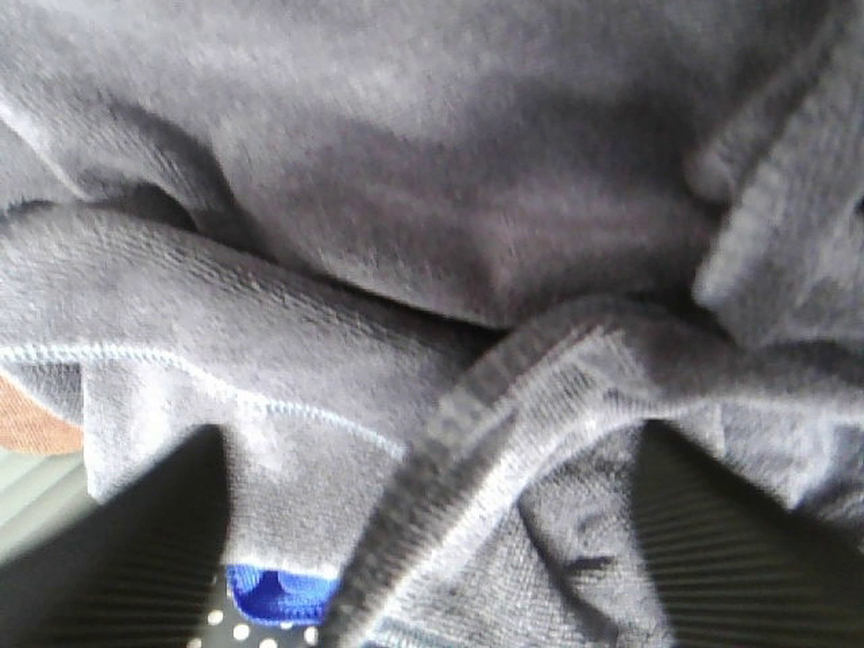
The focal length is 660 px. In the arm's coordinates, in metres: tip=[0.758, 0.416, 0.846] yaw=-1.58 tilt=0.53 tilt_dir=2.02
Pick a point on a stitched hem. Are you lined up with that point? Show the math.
Stitched hem: at (500, 420)
Spot straight below the gripper: (511, 346)
Gap right in the picture ≈ 0.012 m
Gap up in the picture ≈ 0.015 m, after correcting for the viewing angle (in raw pixels, the point is below the landing spot)
Picture right, in the arm's axes = (cos(yaw), sin(yaw)) = (cos(-1.58), sin(-1.58)) = (-0.009, -1.000)
Picture up, in the arm's axes = (-sin(yaw), cos(yaw)) = (1.000, -0.009)
Move = gap right × picture right + gap up × picture up = 0.012 × (-0.009, -1.000) + 0.015 × (1.000, -0.009) = (0.015, -0.012) m
New position = tip + move = (0.758, 0.416) + (0.015, -0.012) = (0.773, 0.404) m
Length of the move = √(0.015² + (-0.012)²) = 0.019 m
Lined up (within 0.02 m)? 0.019 < 0.02, so yes
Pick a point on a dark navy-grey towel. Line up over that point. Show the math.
Dark navy-grey towel: at (446, 203)
Spot straight below the gripper: (511, 346)
Gap right in the picture ≈ -0.019 m
Gap up in the picture ≈ 0.029 m
Picture right, in the arm's axes = (cos(yaw), sin(yaw)) = (cos(-1.58), sin(-1.58)) = (-0.009, -1.000)
Picture up, in the arm's axes = (-sin(yaw), cos(yaw)) = (1.000, -0.009)
Move = gap right × picture right + gap up × picture up = -0.019 × (-0.009, -1.000) + 0.029 × (1.000, -0.009) = (0.029, 0.019) m
New position = tip + move = (0.758, 0.416) + (0.029, 0.019) = (0.787, 0.435) m
Length of the move = √(0.029² + 0.019²) = 0.035 m
Lined up to begin with (within 0.02 m)? 0.035 ≥ 0.02, so no
